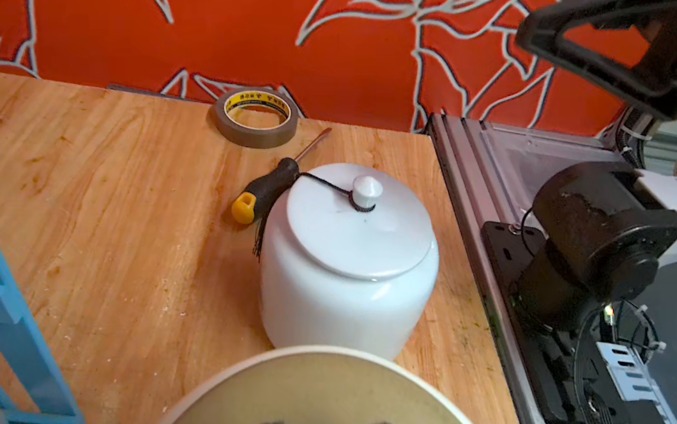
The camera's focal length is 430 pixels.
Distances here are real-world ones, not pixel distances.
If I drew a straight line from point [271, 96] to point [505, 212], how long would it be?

Around 31.9 cm, point to point.

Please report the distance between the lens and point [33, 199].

Estimated at 37.9 cm.

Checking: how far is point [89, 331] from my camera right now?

It's roughly 31.1 cm from the lens.

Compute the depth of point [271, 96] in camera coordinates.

Point [271, 96] sits about 55.6 cm away.

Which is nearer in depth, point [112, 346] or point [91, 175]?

It looks like point [112, 346] is nearer.

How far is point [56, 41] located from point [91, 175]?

Close to 26.3 cm.

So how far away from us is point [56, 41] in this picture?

Point [56, 41] sits about 55.4 cm away.

